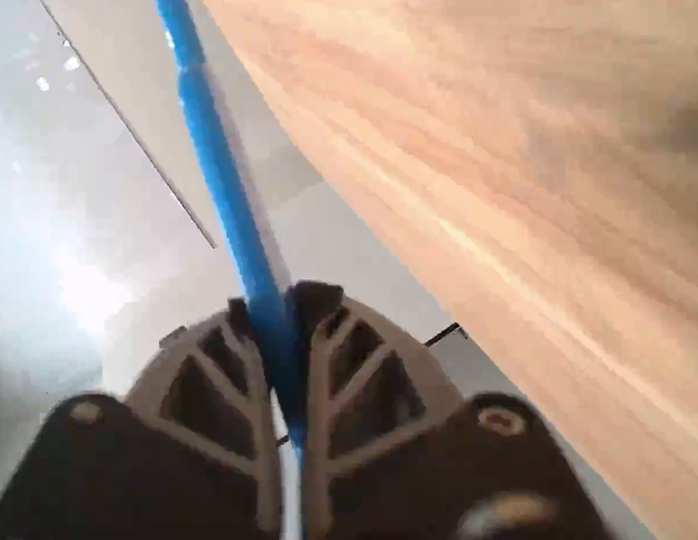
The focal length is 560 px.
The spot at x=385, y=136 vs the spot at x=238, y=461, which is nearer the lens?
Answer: The spot at x=238, y=461, it seems.
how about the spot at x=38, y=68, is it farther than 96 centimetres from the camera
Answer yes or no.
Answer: Yes.
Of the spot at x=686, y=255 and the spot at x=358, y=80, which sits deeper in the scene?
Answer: I'd go with the spot at x=358, y=80.
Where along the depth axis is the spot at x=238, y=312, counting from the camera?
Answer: Close to 11.1 centimetres.
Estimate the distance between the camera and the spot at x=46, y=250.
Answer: About 253.8 centimetres.
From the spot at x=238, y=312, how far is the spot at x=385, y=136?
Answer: Around 16.6 centimetres.
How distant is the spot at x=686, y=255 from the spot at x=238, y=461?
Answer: About 8.7 centimetres apart.
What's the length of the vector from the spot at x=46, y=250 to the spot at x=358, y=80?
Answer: Looks like 271.1 centimetres.
